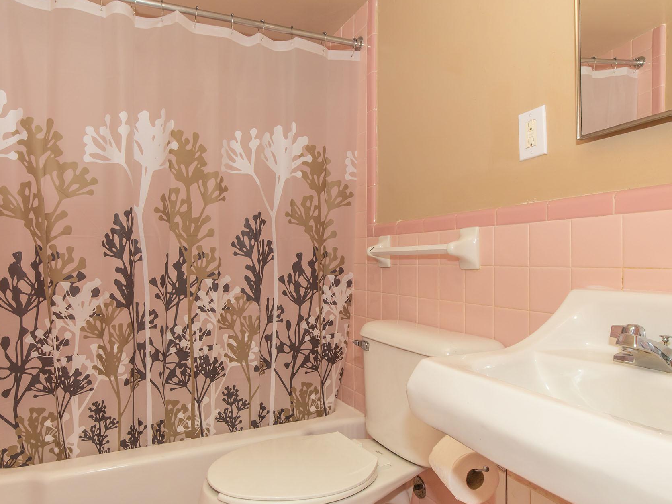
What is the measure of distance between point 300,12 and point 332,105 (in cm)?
43

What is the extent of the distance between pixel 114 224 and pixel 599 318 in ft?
4.37

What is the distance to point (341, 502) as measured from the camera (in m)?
1.06

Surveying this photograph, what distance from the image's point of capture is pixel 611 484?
1.54ft

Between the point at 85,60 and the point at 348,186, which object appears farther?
the point at 348,186

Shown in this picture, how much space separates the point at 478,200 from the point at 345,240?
0.61m

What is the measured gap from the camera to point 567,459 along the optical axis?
51cm

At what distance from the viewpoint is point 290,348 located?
1.67 m

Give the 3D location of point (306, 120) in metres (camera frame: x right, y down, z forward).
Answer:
(-0.12, -0.50, 1.71)

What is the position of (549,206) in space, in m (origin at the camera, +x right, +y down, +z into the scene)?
(0.50, -0.11, 1.11)

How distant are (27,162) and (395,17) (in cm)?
135

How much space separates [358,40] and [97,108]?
1037mm

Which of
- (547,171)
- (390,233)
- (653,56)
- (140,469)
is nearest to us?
(653,56)

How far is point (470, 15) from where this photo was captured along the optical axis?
4.41ft

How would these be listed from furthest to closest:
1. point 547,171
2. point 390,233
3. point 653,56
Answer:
1. point 390,233
2. point 547,171
3. point 653,56

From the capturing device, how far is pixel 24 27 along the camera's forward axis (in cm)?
128

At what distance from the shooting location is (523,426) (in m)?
0.56

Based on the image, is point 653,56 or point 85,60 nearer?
point 653,56

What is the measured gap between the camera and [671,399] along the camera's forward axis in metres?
0.73

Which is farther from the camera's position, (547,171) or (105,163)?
(105,163)

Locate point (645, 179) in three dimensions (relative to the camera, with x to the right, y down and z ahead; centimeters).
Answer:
(60, -14, 94)

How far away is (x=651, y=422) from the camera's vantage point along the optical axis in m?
0.74

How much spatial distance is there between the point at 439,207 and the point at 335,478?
857mm
